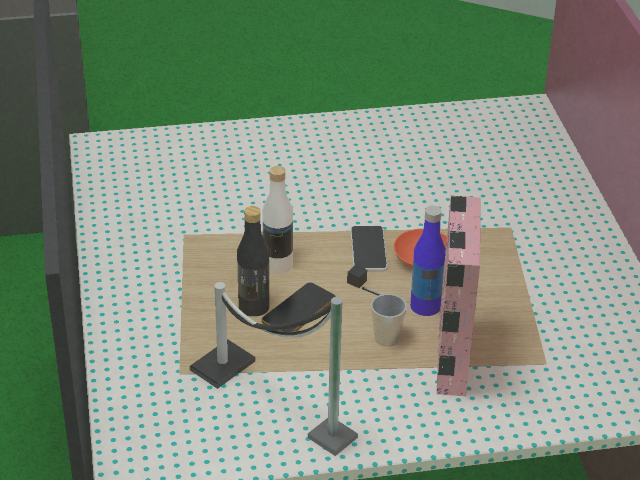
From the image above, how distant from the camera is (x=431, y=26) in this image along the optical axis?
498.9 centimetres

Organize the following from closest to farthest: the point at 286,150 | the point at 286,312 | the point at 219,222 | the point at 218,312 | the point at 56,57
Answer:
the point at 218,312, the point at 286,312, the point at 219,222, the point at 286,150, the point at 56,57

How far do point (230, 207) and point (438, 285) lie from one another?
1.752ft

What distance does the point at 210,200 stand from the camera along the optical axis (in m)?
3.041

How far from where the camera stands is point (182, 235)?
115.96 inches

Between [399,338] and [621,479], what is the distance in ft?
2.440

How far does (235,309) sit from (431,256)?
0.398 m

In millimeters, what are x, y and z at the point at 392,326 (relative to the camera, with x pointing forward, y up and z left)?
(2649, -159, -133)

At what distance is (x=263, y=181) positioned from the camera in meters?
3.097

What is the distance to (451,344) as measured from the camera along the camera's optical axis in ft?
8.246

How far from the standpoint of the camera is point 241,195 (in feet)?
10.027

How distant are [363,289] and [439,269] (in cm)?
18.8

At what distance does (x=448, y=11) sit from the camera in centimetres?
507.3

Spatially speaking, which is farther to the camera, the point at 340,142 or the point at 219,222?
the point at 340,142

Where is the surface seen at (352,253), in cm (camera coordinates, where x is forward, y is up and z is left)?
(289.5, -2.7, -6.5)

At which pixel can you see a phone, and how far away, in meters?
[369, 247], 2.909 meters

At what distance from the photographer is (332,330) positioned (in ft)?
7.663

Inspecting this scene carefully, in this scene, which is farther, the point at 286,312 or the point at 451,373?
the point at 286,312
